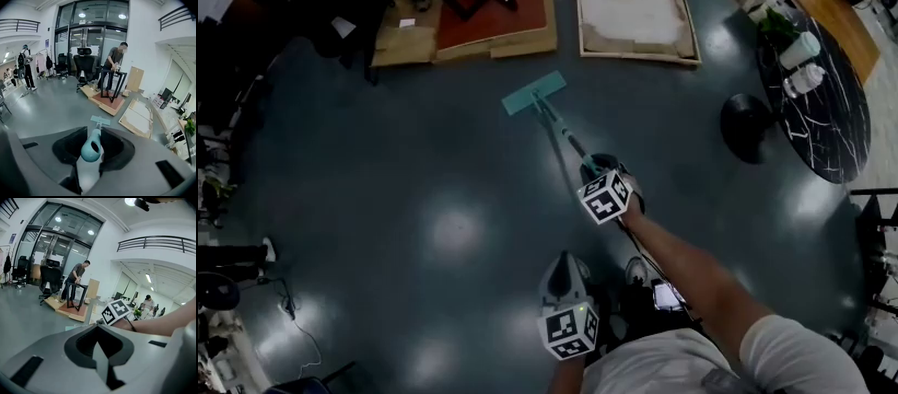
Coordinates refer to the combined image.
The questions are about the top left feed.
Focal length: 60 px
nearer item, the surface at (126, 95) vs the surface at (75, 60): the surface at (75, 60)
the person @ (113, 61) camera range: 1.31 m
depth reading for the surface at (132, 66): 1.90 m
estimated 3D distance, the surface at (132, 66) to the person @ (113, 61): 1.16 m
the surface at (132, 98) distance from lens: 1.78 m
the surface at (133, 76) depth (from camera): 2.07 m
estimated 3D distance, the surface at (75, 60) to the surface at (132, 98): 1.99 m
